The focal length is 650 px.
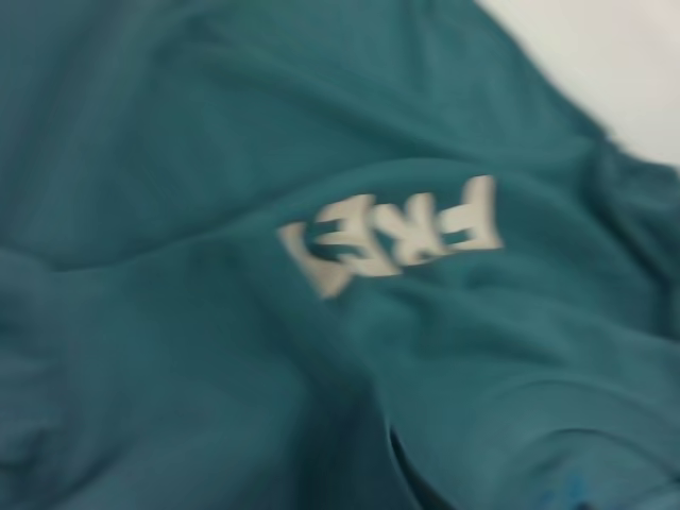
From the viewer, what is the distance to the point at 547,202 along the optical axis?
1.210ft

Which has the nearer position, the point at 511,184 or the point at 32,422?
the point at 32,422

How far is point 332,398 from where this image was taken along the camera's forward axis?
9.64 inches

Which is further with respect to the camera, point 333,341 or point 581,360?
point 581,360

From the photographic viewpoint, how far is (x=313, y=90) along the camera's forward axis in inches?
14.07

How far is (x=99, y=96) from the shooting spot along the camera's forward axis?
0.296m

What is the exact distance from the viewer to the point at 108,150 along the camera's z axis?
28.2cm

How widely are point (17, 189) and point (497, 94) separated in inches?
12.07

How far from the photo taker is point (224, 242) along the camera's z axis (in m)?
0.271

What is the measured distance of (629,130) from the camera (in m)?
0.493

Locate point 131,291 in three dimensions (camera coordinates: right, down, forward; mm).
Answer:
(-74, 12, 239)

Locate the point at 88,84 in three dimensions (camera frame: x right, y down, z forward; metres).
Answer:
(-0.112, -0.080, 0.298)

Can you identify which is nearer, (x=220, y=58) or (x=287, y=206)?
(x=287, y=206)

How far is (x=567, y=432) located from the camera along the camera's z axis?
0.290 meters

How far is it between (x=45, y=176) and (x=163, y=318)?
0.257ft

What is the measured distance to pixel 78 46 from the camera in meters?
0.309

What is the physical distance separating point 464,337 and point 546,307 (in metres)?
0.061

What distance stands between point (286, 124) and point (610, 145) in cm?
23.1

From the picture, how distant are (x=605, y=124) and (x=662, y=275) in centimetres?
15.0

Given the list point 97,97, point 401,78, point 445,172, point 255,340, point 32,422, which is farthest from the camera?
point 401,78

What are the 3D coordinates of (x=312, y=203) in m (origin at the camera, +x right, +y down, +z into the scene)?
(-0.010, -0.026, 0.305)

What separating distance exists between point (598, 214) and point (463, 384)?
0.171m

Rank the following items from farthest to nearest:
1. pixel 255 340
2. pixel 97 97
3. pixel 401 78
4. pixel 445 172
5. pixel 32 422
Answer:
pixel 401 78, pixel 445 172, pixel 97 97, pixel 255 340, pixel 32 422
